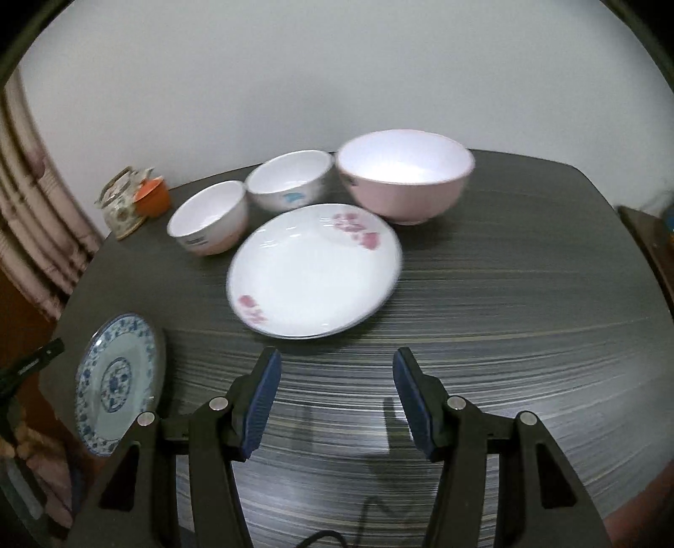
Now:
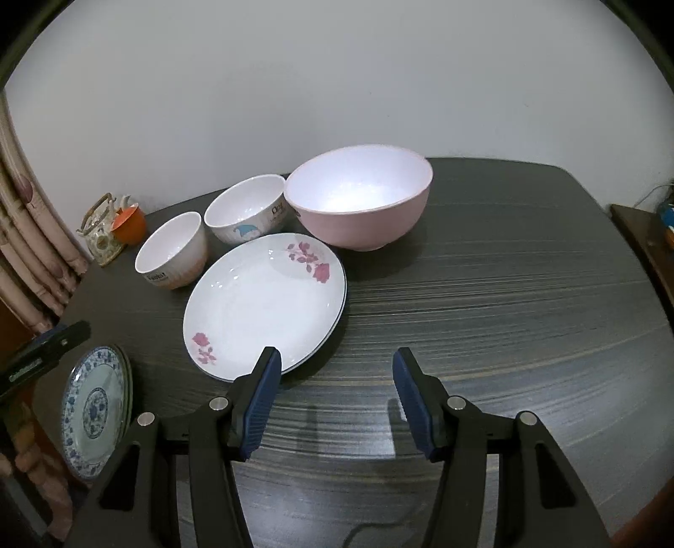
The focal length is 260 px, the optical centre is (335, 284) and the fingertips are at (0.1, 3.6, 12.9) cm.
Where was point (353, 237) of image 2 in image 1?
[402, 208]
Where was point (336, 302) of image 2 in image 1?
[387, 268]
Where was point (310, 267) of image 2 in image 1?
[357, 236]
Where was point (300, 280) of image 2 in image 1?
[349, 248]
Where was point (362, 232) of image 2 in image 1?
[412, 204]
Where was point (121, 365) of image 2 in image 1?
[152, 331]
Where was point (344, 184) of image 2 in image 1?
[393, 161]
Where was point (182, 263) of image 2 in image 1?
[223, 228]
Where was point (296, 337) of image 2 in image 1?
[347, 300]
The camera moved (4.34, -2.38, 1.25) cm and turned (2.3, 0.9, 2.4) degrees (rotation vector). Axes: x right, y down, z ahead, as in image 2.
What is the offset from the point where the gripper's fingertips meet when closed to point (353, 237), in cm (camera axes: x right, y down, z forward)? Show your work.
In image 1: (402, 208)
Lens distortion: too large to triangulate
Depth by eye ~ 21.9 cm
Right of the camera = (x - centre x) * depth / focal length = (353 - 335) * 21.9 / 260 = 1.5 cm
Down from the camera = (y - centre y) * depth / focal length = (237 - 284) * 21.9 / 260 = -4.0 cm
From the fingertips = (right, down, depth) - fingertips = (1.5, -4.0, 21.9) - (0.1, 3.6, 12.9) = (1.4, -7.6, 9.0) cm
Would the fingertips close on that exact spot? no
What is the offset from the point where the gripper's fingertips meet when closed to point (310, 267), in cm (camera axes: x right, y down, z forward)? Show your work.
In image 1: (357, 236)
Lens distortion: small
Without the rotation = (357, 236) rotated by (-2.3, -0.9, -2.4) degrees = (351, 246)
Shift in x = 351 - 310 = 41 px
Pixels from centre = 351 - 335 = 16 px
Depth = (focal length * move right - pixels from centre * move ahead) / shift = (260 * 4.34 - 16 * 1.25) / 41 = (1128.4 - 20) / 41 = 1108.4 / 41 = 27.0 cm
Right of the camera = (x - centre x) * depth / focal length = (310 - 335) * 27.0 / 260 = -2.6 cm
Down from the camera = (y - centre y) * depth / focal length = (267 - 284) * 27.0 / 260 = -1.8 cm
From the fingertips = (right, down, depth) - fingertips = (-2.6, -1.8, 27.0) - (0.1, 3.6, 12.9) = (-2.7, -5.4, 14.1) cm
Would the fingertips close on that exact spot? no
